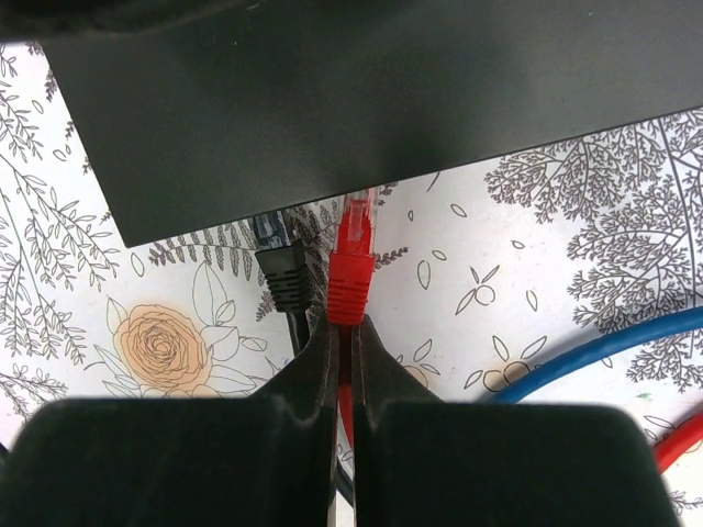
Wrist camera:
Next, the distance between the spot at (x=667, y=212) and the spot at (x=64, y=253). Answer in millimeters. 207
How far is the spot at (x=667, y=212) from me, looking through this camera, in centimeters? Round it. 12
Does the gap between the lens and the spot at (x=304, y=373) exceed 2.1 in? yep
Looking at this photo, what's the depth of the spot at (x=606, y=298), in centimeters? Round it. 13
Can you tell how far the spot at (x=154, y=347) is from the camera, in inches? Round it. 7
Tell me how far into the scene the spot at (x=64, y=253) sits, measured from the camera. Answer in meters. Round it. 0.16
